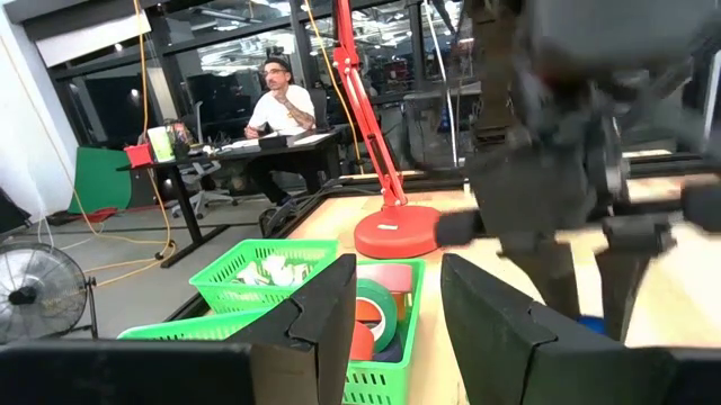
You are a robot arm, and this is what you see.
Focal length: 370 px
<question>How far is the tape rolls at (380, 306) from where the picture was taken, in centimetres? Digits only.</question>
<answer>31.5</answer>
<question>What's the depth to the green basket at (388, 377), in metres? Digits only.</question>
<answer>0.264</answer>
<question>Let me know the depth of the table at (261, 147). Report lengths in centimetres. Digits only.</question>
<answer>194.4</answer>
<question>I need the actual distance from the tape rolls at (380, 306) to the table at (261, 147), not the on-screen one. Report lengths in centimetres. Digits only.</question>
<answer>176.7</answer>
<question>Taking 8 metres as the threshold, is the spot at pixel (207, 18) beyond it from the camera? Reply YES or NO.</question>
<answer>NO</answer>
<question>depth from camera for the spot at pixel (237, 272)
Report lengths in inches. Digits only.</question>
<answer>18.8</answer>
